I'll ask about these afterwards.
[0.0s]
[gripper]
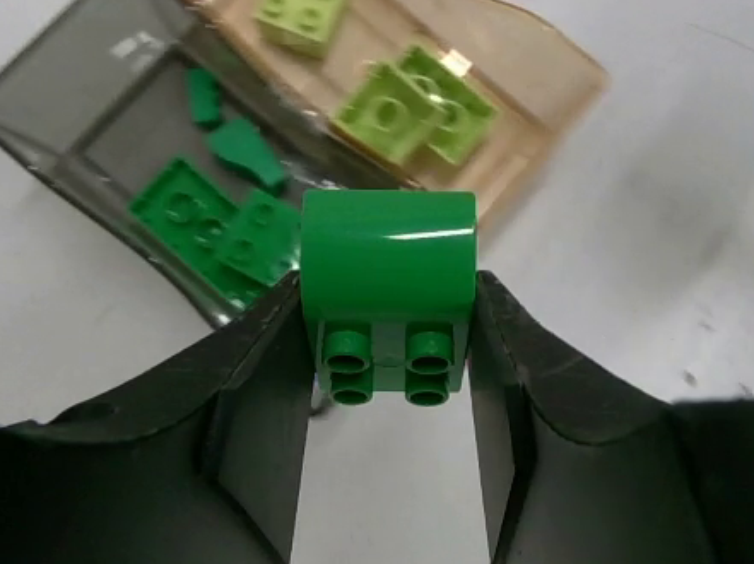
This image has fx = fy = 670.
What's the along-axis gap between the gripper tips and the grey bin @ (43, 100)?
107 mm
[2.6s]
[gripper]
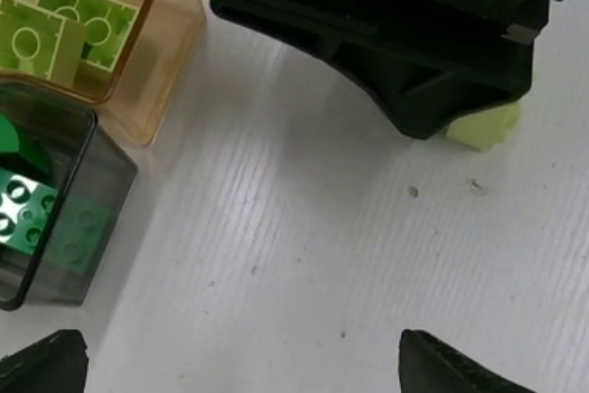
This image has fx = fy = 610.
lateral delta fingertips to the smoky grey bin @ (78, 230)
67 mm to the left
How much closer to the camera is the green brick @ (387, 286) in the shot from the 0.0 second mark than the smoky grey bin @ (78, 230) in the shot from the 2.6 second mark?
119 mm
